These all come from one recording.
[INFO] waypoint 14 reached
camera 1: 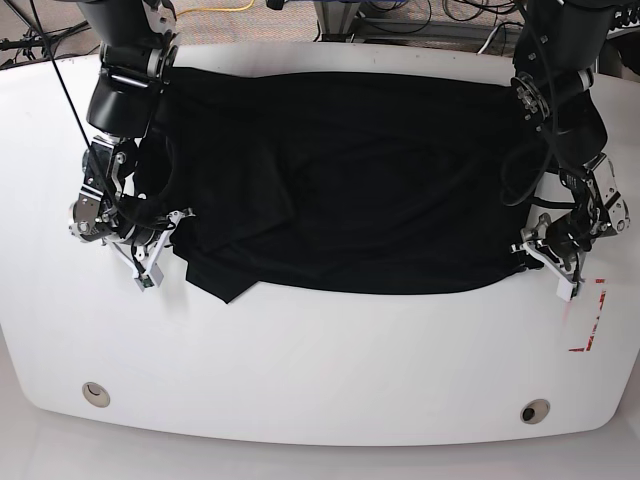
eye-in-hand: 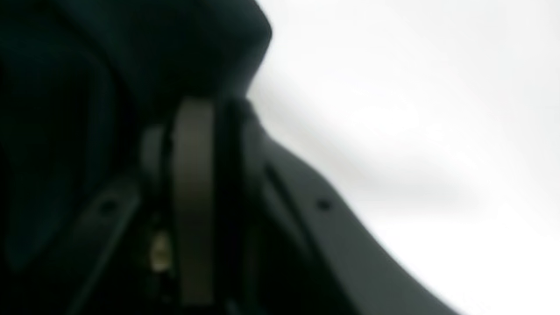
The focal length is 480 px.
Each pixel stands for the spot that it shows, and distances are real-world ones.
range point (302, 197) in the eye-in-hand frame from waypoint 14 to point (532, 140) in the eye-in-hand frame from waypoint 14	103 millimeters
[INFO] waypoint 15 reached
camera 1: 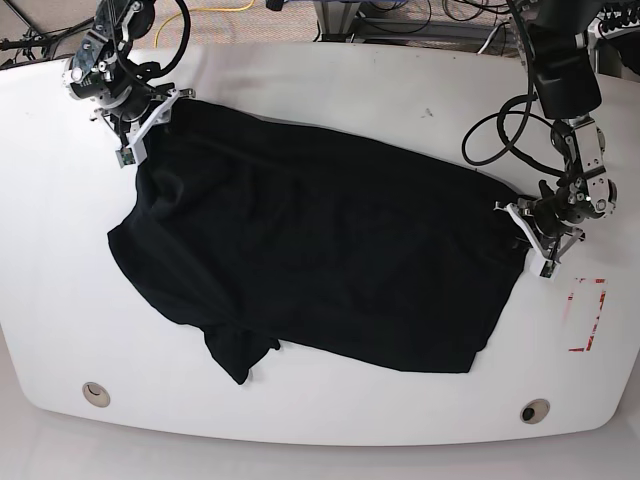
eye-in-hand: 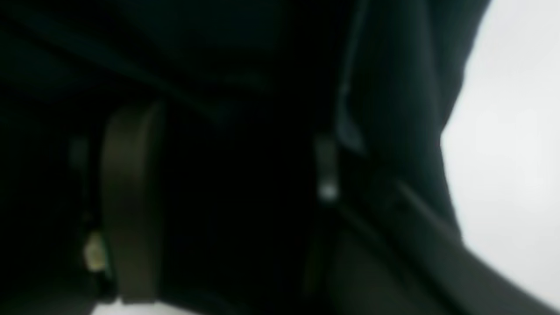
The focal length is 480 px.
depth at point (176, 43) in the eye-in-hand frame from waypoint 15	108 millimeters
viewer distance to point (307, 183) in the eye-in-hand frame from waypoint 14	89 millimeters
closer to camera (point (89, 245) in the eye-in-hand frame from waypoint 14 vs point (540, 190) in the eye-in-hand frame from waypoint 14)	Point (89, 245) in the eye-in-hand frame from waypoint 14
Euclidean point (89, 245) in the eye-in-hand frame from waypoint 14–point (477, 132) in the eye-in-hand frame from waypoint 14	124 millimeters
